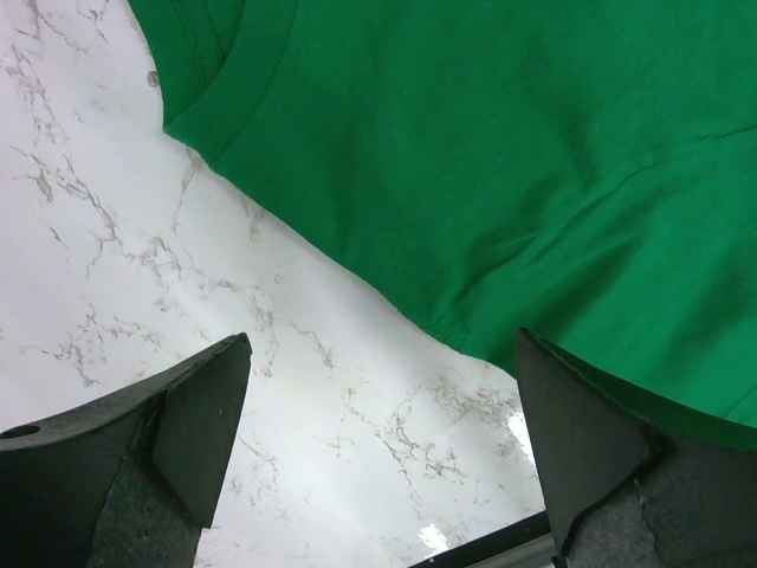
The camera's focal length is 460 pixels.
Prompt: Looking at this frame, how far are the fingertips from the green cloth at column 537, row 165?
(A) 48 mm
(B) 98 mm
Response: (B)

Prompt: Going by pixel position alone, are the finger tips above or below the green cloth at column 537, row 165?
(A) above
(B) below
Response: (B)

